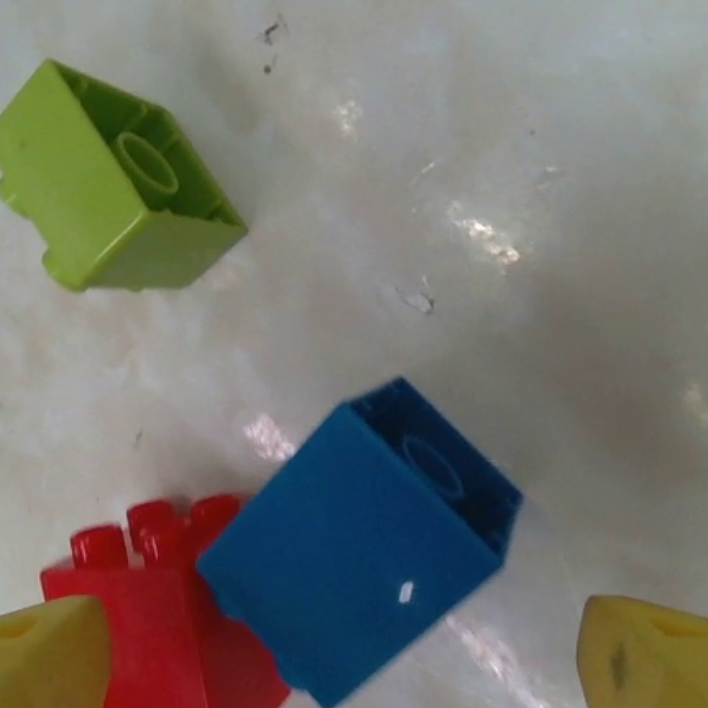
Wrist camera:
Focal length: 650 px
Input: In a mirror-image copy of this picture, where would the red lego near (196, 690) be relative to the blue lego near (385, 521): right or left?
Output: right
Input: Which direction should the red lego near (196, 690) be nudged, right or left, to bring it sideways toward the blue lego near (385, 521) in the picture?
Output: right
